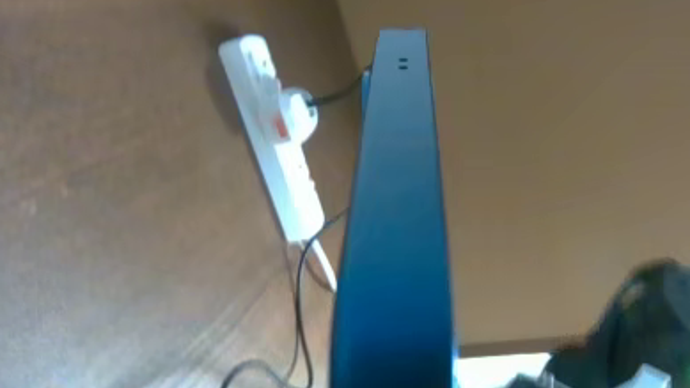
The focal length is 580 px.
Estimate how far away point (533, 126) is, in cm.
90.2
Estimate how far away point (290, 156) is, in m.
0.585
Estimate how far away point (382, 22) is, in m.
0.899
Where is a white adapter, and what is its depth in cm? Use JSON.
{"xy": [279, 117], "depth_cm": 53.8}
